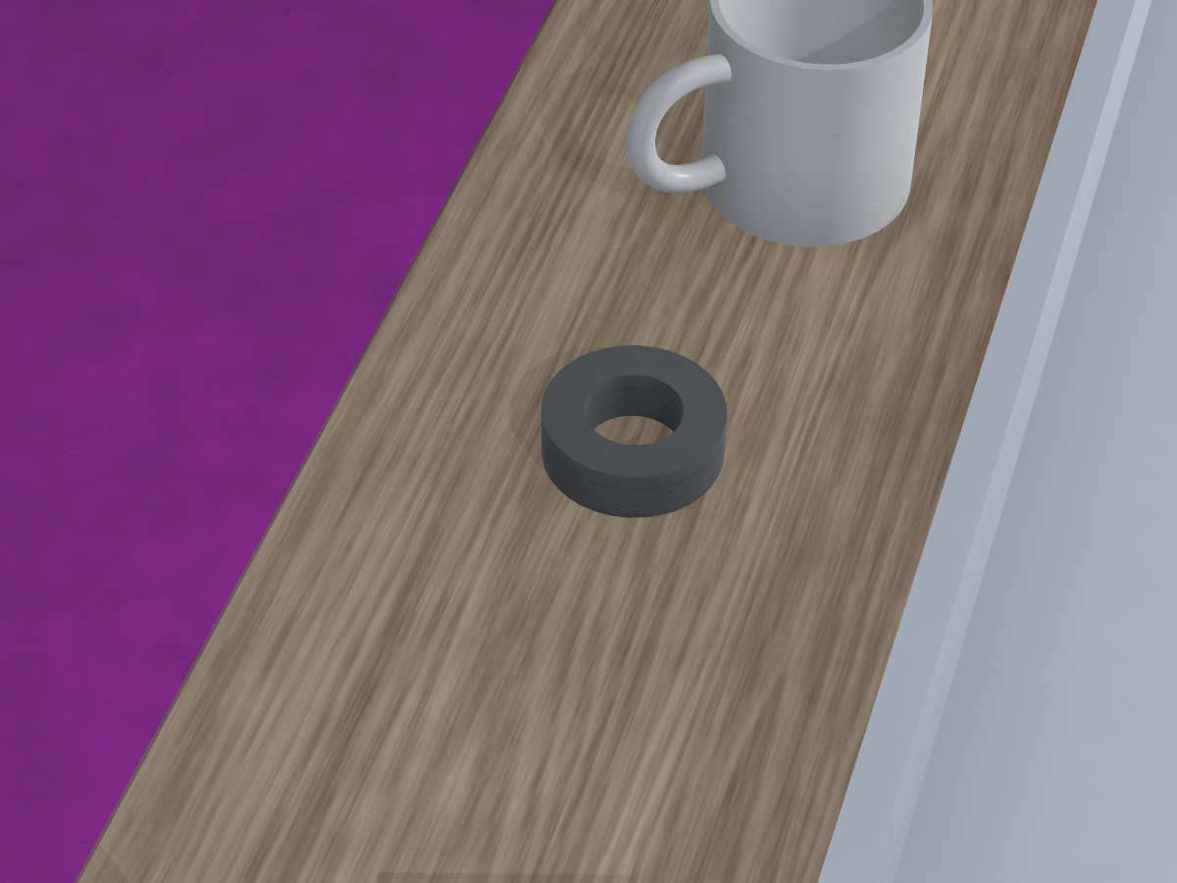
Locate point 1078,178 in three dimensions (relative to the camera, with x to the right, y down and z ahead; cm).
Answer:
(15.7, -8.4, 85.6)

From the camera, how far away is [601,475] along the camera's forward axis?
2.760 feet

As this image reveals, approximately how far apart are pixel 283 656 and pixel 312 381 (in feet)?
4.104

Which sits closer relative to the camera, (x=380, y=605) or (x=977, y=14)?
(x=380, y=605)

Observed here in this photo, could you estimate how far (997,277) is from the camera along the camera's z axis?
93.4 centimetres

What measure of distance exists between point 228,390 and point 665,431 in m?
1.202

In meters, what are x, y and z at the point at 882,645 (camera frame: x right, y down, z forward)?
(0.090, 0.062, 0.817)

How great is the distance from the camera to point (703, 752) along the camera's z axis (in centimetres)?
78.7

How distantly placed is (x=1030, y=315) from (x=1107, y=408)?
3.46 inches

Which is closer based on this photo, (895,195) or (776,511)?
(776,511)

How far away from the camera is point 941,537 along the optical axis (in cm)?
74.7

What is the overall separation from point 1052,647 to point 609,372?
6.67 inches

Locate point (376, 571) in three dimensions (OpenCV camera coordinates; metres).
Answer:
(-0.066, 0.041, 0.835)

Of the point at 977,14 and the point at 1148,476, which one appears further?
the point at 977,14

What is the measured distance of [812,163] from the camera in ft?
3.008

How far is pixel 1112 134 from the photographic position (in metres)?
0.985

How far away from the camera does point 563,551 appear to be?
0.842m

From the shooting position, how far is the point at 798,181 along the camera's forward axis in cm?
92.4

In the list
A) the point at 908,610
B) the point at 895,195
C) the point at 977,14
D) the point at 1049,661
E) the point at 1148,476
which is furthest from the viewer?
the point at 977,14

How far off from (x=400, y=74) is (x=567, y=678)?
156.8 cm

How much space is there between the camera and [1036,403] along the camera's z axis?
2.908 feet

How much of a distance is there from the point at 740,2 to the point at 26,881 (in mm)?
989

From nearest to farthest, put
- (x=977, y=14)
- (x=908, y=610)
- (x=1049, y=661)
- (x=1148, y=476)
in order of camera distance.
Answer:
1. (x=908, y=610)
2. (x=1049, y=661)
3. (x=1148, y=476)
4. (x=977, y=14)
